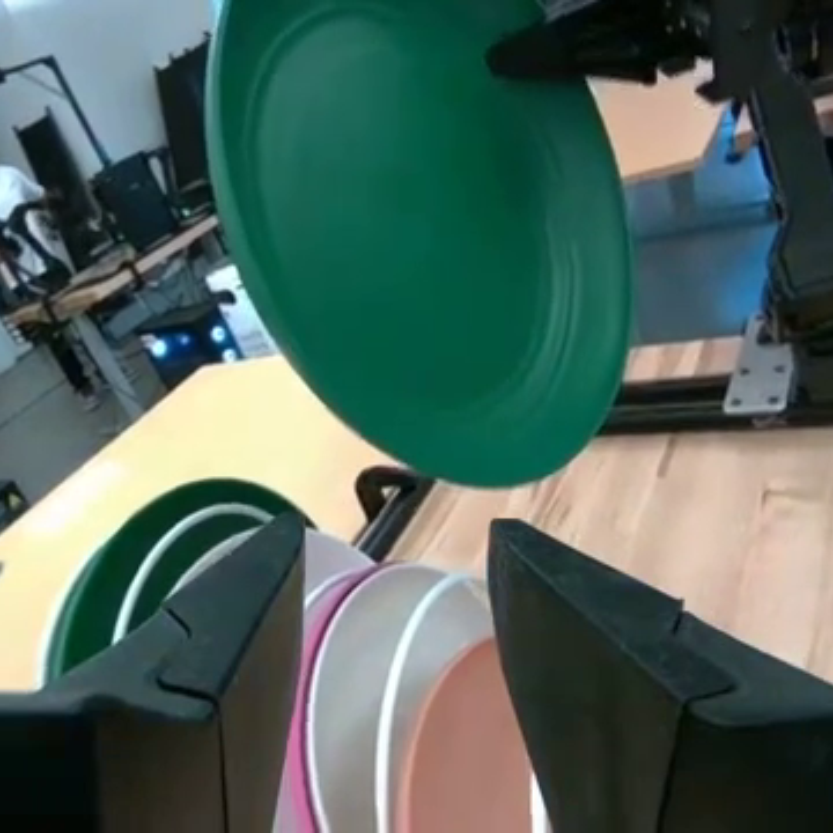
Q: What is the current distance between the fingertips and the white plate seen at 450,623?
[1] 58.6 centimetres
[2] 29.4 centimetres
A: 2
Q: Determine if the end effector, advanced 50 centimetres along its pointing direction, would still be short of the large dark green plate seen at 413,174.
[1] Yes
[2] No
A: 2
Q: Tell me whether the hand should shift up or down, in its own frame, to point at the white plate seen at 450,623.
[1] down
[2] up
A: 1
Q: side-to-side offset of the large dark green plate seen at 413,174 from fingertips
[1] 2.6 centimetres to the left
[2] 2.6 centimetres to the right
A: 2
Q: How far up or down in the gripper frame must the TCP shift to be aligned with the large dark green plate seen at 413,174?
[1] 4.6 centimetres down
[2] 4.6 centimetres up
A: 2
